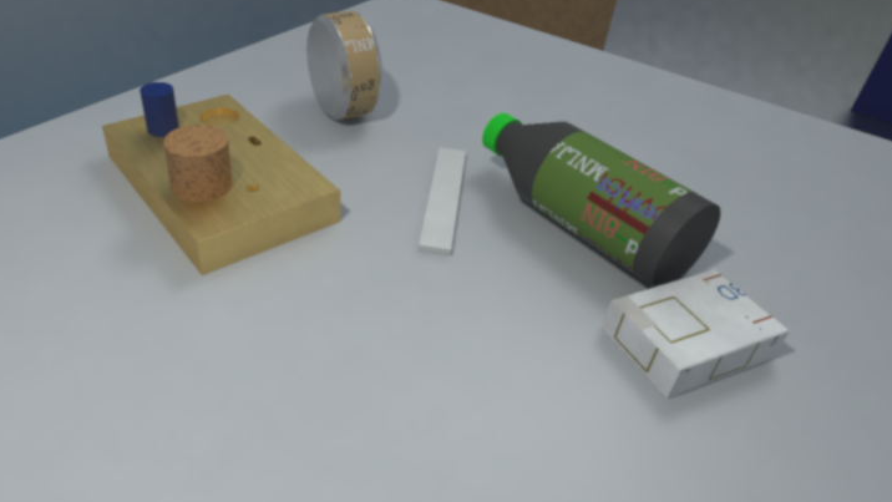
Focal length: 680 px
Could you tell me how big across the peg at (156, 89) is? 0.9 in.
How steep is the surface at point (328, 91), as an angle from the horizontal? 90°.
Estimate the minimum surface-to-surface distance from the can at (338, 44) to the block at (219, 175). 2.6 in.
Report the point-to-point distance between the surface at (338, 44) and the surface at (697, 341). 13.0 in.
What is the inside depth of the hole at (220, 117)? 0.2 in.
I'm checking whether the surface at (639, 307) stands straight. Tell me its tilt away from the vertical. 90°.
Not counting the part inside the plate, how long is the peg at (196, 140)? 1.3 in.
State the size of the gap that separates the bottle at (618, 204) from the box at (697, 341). 0.3 in.
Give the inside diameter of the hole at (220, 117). 1.2 in.
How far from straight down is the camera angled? 51°.
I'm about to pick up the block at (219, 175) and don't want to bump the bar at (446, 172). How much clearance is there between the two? 2.2 in.
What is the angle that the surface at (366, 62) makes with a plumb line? 26°.
